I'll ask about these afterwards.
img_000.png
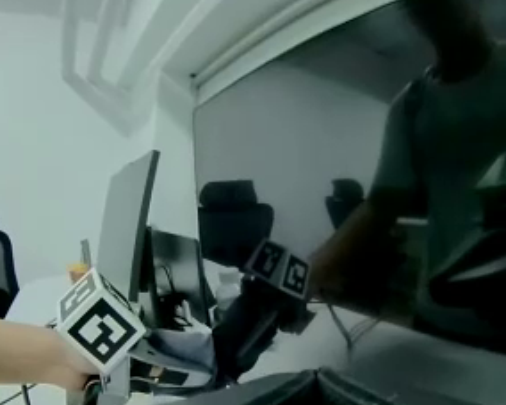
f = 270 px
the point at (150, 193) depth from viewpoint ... 0.48 m.
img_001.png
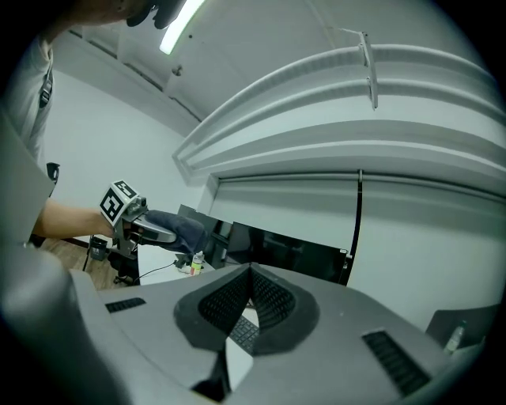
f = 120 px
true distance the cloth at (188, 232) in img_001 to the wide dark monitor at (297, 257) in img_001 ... 0.42 m.
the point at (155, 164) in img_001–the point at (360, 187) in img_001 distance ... 2.64 m.
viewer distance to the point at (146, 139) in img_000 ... 1.45 m.
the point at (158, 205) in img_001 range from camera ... 1.66 m.
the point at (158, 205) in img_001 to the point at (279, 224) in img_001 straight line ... 1.91 m.
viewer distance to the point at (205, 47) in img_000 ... 1.14 m.
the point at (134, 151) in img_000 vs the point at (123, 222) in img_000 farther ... The point at (134, 151) in img_000.
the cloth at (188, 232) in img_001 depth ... 0.26 m.
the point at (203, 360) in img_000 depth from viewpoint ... 0.32 m.
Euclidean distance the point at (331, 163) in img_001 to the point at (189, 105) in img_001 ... 2.94 m.
